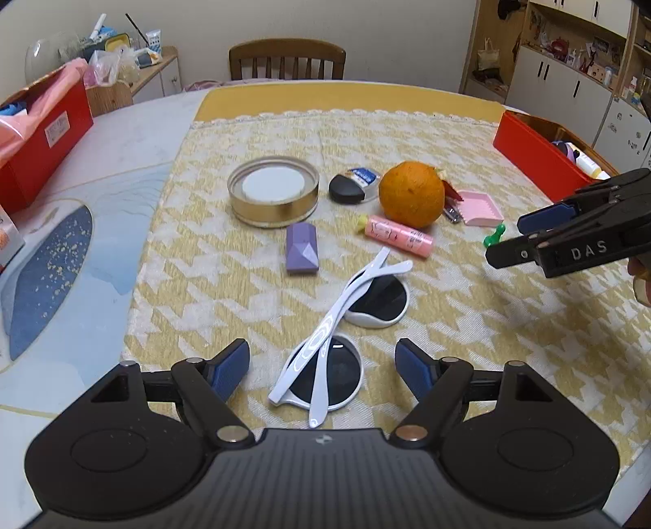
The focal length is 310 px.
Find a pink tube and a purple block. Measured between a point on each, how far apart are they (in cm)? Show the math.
Pink tube: at (394, 234), depth ≈ 22.1 cm
Purple block: at (301, 254), depth ≈ 20.5 cm
Difference in the image plane ≈ 6.9 cm
Depth difference = 22.1 - 20.5 = 1.6 cm
Distance = √(difference in the image plane² + depth difference²) = √(6.9² + 1.6²) = 7.1 cm
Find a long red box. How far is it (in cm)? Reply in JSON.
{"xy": [523, 138], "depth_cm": 32.7}
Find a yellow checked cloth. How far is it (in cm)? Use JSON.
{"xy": [213, 281], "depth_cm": 20.1}
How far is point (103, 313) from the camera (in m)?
0.180
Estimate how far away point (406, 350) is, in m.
0.129
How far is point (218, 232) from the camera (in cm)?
23.3
